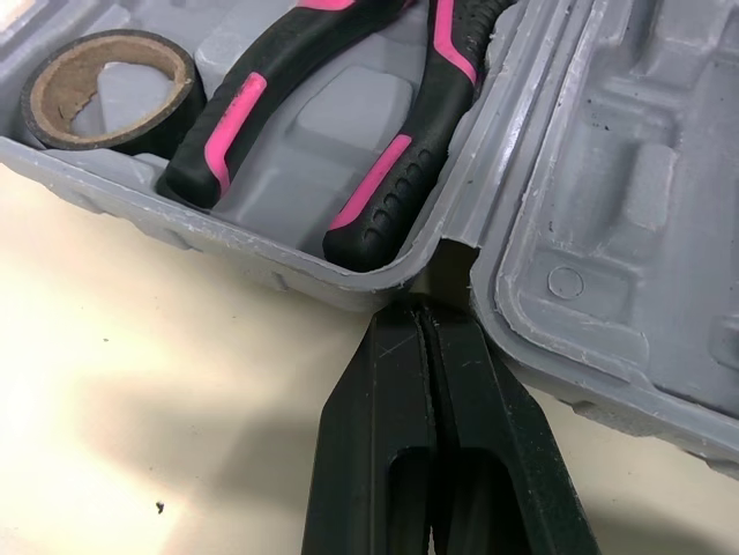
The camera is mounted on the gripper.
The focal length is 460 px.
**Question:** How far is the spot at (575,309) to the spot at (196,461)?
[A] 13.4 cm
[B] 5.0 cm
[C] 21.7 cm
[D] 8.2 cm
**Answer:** D

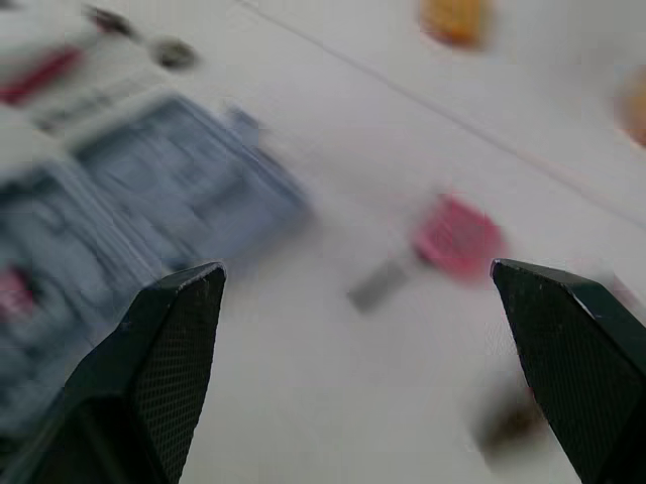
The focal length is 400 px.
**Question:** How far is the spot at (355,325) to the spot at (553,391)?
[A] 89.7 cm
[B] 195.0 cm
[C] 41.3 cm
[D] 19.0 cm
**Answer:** D

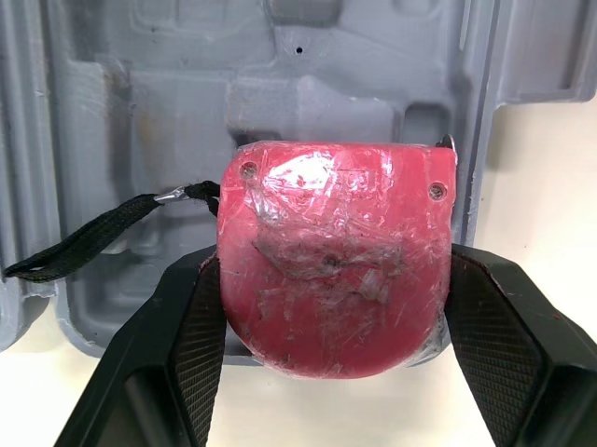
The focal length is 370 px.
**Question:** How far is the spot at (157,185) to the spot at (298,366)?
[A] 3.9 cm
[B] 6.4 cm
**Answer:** B

